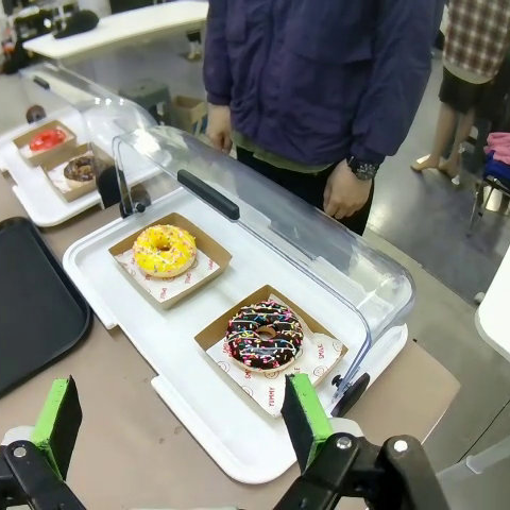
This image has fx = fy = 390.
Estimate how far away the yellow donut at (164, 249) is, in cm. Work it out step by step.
Physical size: about 9.4 cm
Opposite edges: (133, 251), (196, 251)
Size in pixels = 196 - 133 = 63 px
Distance from the camera = focal length * physical size / size in pixels = 390 * 9.4 / 63 = 58.2 cm
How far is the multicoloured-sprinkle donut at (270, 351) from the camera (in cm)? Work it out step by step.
Physical size: about 9.3 cm
Opposite edges: (228, 347), (301, 326)
Size in pixels = sqrt((301 - 228)^2 + (347 - 326)^2) = 76 px
Distance from the camera = focal length * physical size / size in pixels = 390 * 9.3 / 76 = 47.7 cm
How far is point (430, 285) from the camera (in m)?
1.50
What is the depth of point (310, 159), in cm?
63.0
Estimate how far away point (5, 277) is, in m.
0.61
